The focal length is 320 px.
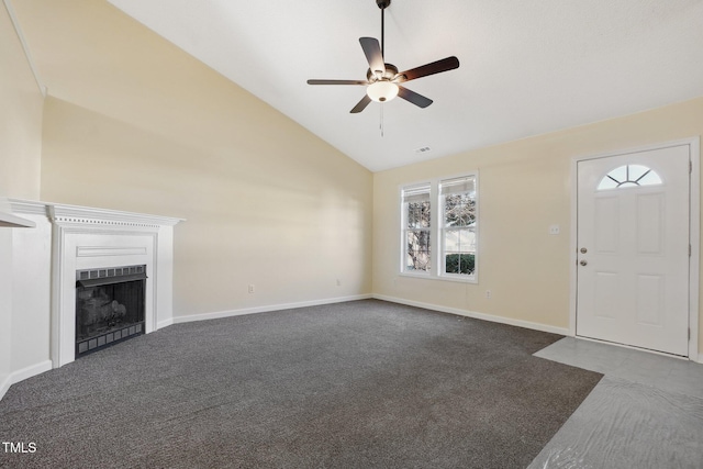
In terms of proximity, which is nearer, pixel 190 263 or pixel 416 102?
pixel 416 102

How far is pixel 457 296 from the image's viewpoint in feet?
16.4

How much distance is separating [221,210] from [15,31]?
2.55 m

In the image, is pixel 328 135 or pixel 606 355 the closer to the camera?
pixel 606 355

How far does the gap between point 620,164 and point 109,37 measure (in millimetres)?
6091

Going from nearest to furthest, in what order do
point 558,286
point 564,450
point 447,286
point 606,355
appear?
point 564,450 → point 606,355 → point 558,286 → point 447,286

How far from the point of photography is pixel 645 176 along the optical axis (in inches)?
133

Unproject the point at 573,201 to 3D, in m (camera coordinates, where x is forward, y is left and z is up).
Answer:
(3.83, -2.69, 0.40)

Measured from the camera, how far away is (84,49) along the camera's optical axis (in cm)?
363

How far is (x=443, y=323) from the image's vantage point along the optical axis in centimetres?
438

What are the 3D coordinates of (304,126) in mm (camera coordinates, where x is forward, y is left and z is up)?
(5457, 804, 1854)

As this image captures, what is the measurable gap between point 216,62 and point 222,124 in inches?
32.3

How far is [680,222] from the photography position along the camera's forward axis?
314 cm

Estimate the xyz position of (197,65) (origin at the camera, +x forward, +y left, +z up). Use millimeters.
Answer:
(4422, 2153, 2360)

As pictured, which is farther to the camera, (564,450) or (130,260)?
(130,260)

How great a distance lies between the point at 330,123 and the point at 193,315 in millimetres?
3494

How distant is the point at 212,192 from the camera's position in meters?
4.53

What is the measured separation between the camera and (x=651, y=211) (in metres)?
3.31

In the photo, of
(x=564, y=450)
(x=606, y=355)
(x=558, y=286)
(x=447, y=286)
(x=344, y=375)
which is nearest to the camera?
(x=564, y=450)

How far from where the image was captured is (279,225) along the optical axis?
17.0ft

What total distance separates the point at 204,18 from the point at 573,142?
4.64m

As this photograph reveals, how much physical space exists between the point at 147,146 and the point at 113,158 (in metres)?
0.41

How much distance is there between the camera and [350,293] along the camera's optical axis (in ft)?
20.0
